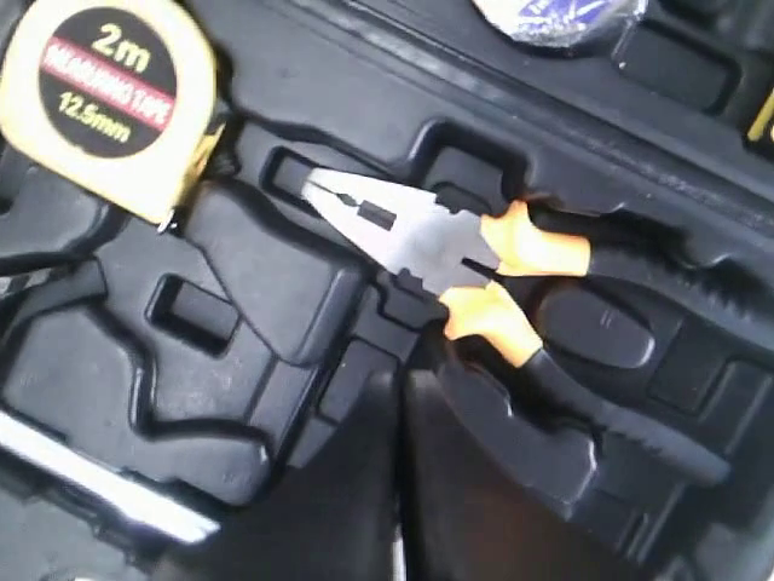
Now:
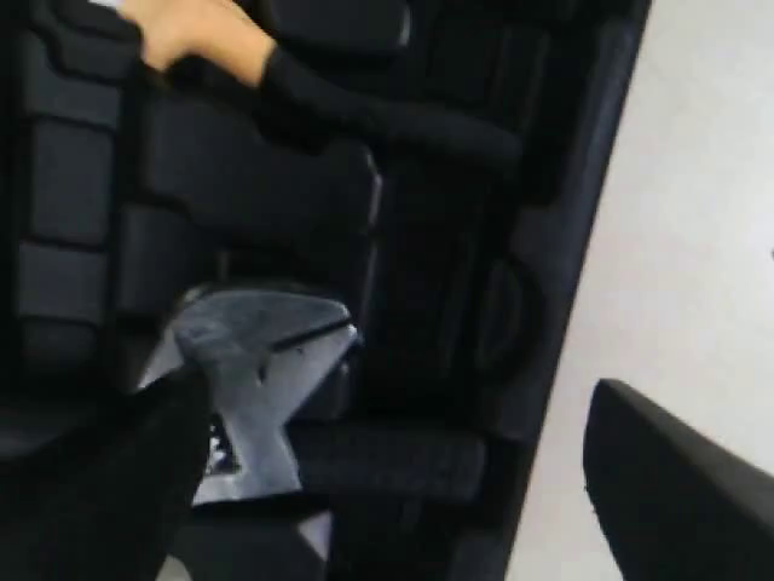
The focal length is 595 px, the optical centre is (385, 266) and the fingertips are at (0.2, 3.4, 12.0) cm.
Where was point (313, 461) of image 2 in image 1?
out of view
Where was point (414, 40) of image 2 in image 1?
[650, 361]
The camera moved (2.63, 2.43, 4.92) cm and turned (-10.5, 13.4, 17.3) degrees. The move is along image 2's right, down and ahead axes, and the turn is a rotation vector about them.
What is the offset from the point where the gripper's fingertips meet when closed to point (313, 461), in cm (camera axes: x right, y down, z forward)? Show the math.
Match in image 1: out of view, so can't triangulate
Depth ≈ 15.3 cm
Right of the camera = (x − centre x) × depth / focal length = (313 − 385) × 15.3 / 595 = -1.9 cm
Down from the camera = (y − centre y) × depth / focal length = (461 − 266) × 15.3 / 595 = 5.0 cm
From the fingertips = (right, down, depth) − fingertips = (-1.9, 5.0, 15.3) − (0.2, 3.4, 12.0) = (-2.1, 1.6, 3.3) cm
Would the fingertips close on that exact spot? no
